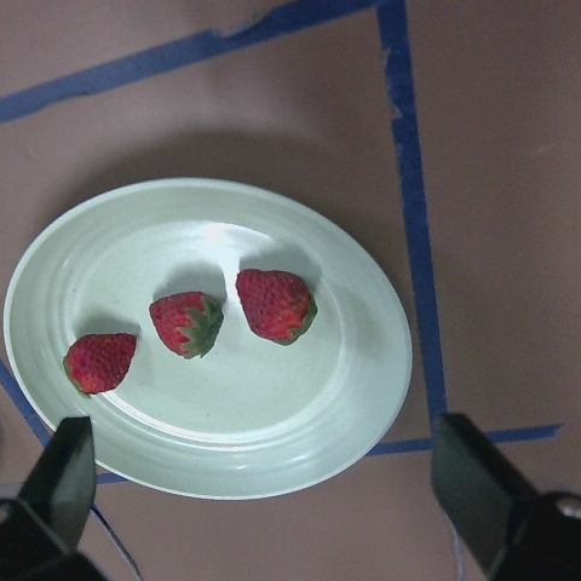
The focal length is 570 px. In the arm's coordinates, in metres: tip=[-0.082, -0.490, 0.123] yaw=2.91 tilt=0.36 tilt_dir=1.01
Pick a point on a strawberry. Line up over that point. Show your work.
Strawberry: pixel (277, 301)
Where the gripper would land: (281, 251)
Offset right in the image: about 0.000 m
Offset up in the image: about -0.016 m
Image right, in the arm's axes = (cos(yaw), sin(yaw)) = (cos(2.91), sin(2.91)) = (-0.973, 0.230)
Image up, in the arm's axes = (-sin(yaw), cos(yaw)) = (-0.230, -0.973)
Move = offset right * image right + offset up * image up = 0.000 * (-0.973, 0.230) + (-0.016) * (-0.230, -0.973) = (0.004, 0.016) m
New position = tip + move = (-0.082, -0.490) + (0.004, 0.016) = (-0.078, -0.474) m
Distance to move = sqrt(0.004^2 + 0.016^2) = 0.016 m
Already lined up (within 0.02 m)? 0.016 < 0.02, so yes
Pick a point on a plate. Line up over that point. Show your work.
Plate: pixel (258, 418)
Where the gripper would land: (281, 251)
Offset right in the image: about -0.009 m
Offset up in the image: about -0.109 m
Image right, in the arm's axes = (cos(yaw), sin(yaw)) = (cos(2.91), sin(2.91)) = (-0.973, 0.230)
Image up, in the arm's axes = (-sin(yaw), cos(yaw)) = (-0.230, -0.973)
Move = offset right * image right + offset up * image up = -0.009 * (-0.973, 0.230) + (-0.109) * (-0.230, -0.973) = (0.034, 0.104) m
New position = tip + move = (-0.082, -0.490) + (0.034, 0.104) = (-0.048, -0.386) m
Distance to move = sqrt(0.034^2 + 0.104^2) = 0.109 m
Already lined up (within 0.02 m)? 0.109 >= 0.02, so no
